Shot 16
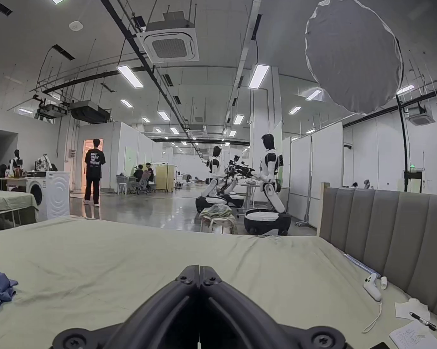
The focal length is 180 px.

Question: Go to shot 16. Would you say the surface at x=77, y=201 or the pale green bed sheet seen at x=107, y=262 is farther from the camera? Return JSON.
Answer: {"value": "surface at x=77, y=201"}

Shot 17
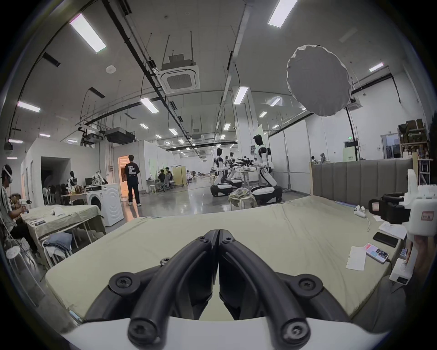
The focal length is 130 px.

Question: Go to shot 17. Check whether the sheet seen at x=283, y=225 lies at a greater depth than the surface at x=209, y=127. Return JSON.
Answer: {"value": false}

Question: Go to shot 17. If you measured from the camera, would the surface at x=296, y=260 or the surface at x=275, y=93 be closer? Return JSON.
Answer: {"value": "surface at x=296, y=260"}

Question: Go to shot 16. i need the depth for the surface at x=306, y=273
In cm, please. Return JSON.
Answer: {"value_cm": 59}

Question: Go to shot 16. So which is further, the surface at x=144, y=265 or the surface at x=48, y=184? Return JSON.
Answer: {"value": "surface at x=48, y=184"}

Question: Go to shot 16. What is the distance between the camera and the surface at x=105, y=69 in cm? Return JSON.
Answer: {"value_cm": 535}

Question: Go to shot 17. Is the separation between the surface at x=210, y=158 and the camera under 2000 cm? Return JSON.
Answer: {"value": true}

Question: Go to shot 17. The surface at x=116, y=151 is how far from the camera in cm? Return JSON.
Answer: {"value_cm": 624}

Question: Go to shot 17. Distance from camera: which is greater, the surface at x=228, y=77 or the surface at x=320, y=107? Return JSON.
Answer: {"value": "surface at x=228, y=77"}

